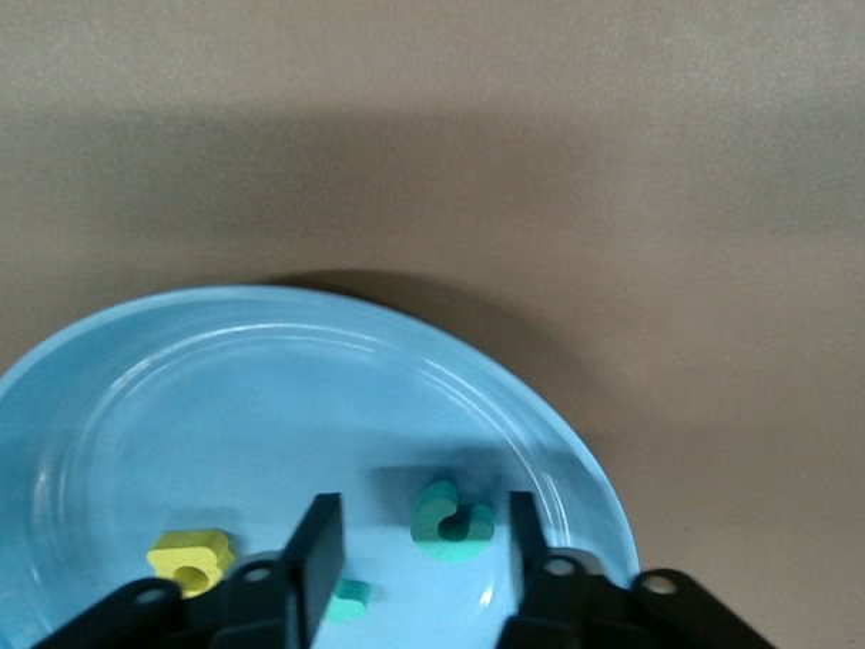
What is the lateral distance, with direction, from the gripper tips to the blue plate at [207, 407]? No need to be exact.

6 cm left

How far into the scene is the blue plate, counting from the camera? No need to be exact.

16 cm

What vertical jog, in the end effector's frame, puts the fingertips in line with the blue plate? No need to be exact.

3 cm up

